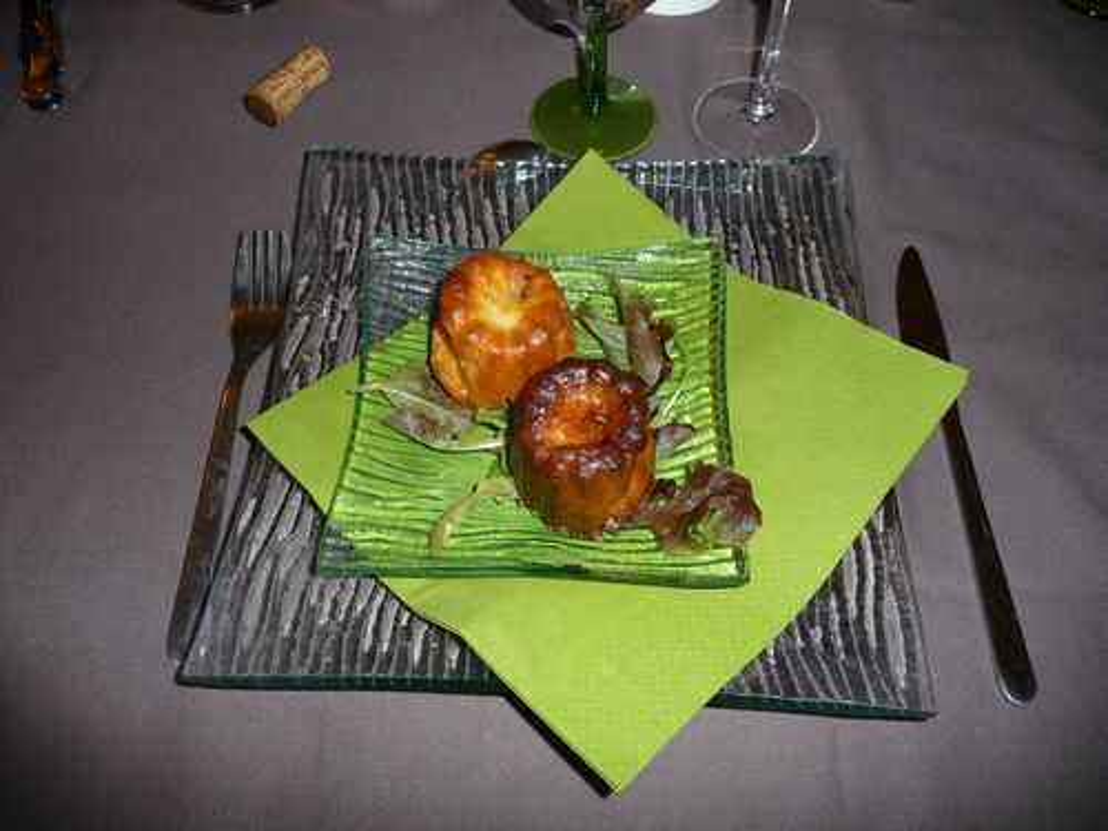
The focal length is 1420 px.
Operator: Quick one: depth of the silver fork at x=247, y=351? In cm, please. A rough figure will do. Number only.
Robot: 61
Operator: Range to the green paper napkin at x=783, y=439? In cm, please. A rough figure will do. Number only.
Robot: 56
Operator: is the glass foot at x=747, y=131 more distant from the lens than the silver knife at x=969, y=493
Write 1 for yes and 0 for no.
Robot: 1
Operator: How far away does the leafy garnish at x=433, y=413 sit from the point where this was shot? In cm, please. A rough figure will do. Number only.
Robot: 56
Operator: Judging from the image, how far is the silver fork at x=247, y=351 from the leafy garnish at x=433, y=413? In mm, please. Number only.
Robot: 99
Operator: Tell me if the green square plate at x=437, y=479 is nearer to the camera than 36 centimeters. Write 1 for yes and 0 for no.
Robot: 0
